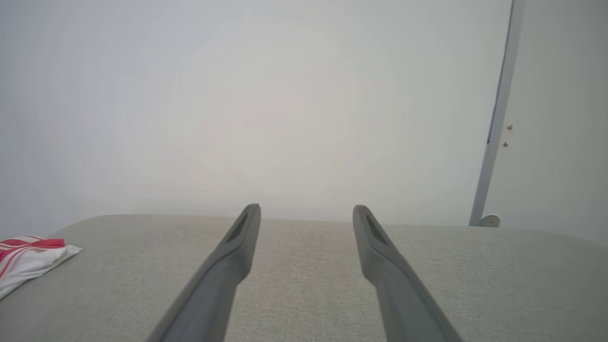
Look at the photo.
Input: What's the depth of point <120, 231> in this frame, in cm? Return JSON.
Output: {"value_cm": 48.6}
Input: What's the depth of point <279, 139> in this frame, in cm? Return JSON.
Output: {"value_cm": 55.2}
Input: What's the depth of point <162, 299> in this frame, in cm? Return JSON.
Output: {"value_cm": 29.2}
Input: What's the depth of point <291, 260> in this frame, in cm? Return JSON.
Output: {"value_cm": 33.7}
Input: What's the depth of point <501, 57> in this frame, in cm? Return JSON.
Output: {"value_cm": 42.0}
Input: What's the depth of point <477, 36> in this frame, in cm? Return JSON.
Output: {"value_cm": 41.3}
